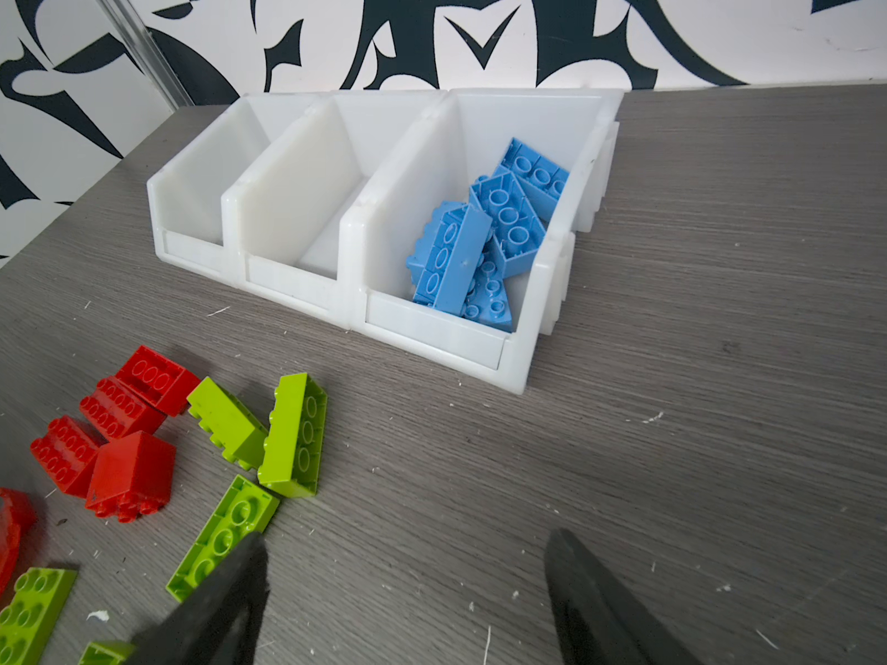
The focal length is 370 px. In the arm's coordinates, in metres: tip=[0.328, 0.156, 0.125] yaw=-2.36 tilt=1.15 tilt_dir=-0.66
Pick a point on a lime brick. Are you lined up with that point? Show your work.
Lime brick: at (234, 428)
Going straight down, the gripper lands at: (470, 594)
Offset right in the picture ~ -0.130 m
Offset up in the picture ~ 0.082 m
Picture right, in the arm's axes = (cos(yaw), sin(yaw)) = (cos(-2.36), sin(-2.36)) = (-0.710, -0.704)
Picture up, in the arm's axes = (-sin(yaw), cos(yaw)) = (0.704, -0.710)
Move = offset right * picture right + offset up * picture up = -0.130 * (-0.710, -0.704) + 0.082 * (0.704, -0.710) = (0.150, 0.033) m
Target = tip + move = (0.328, 0.156) + (0.150, 0.033) = (0.478, 0.189) m
Distance to move = sqrt(0.150**2 + 0.033**2) = 0.154 m
Lined up (within 0.02 m)? 0.154 >= 0.02, so no
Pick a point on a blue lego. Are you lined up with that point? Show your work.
Blue lego: at (463, 231)
Going straight down, the gripper lands at: (470, 594)
Offset right in the picture ~ 0.024 m
Offset up in the picture ~ 0.168 m
Picture right, in the arm's axes = (cos(yaw), sin(yaw)) = (cos(-2.36), sin(-2.36)) = (-0.710, -0.704)
Picture up, in the arm's axes = (-sin(yaw), cos(yaw)) = (0.704, -0.710)
Move = offset right * picture right + offset up * picture up = 0.024 * (-0.710, -0.704) + 0.168 * (0.704, -0.710) = (0.101, -0.136) m
Target = tip + move = (0.328, 0.156) + (0.101, -0.136) = (0.429, 0.020) m
Distance to move = sqrt(0.101**2 + (-0.136)**2) = 0.169 m
Lined up (within 0.02 m)? 0.169 >= 0.02, so no
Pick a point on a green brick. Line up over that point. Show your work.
Green brick: at (27, 617)
Going straight down, the gripper lands at: (470, 594)
Offset right in the picture ~ -0.264 m
Offset up in the picture ~ -0.005 m
Picture right, in the arm's axes = (cos(yaw), sin(yaw)) = (cos(-2.36), sin(-2.36)) = (-0.710, -0.704)
Picture up, in the arm's axes = (-sin(yaw), cos(yaw)) = (0.704, -0.710)
Move = offset right * picture right + offset up * picture up = -0.264 * (-0.710, -0.704) + (-0.005) * (0.704, -0.710) = (0.184, 0.189) m
Target = tip + move = (0.328, 0.156) + (0.184, 0.189) = (0.512, 0.345) m
Distance to move = sqrt(0.184**2 + 0.189**2) = 0.264 m
Already lined up (within 0.02 m)? 0.264 >= 0.02, so no
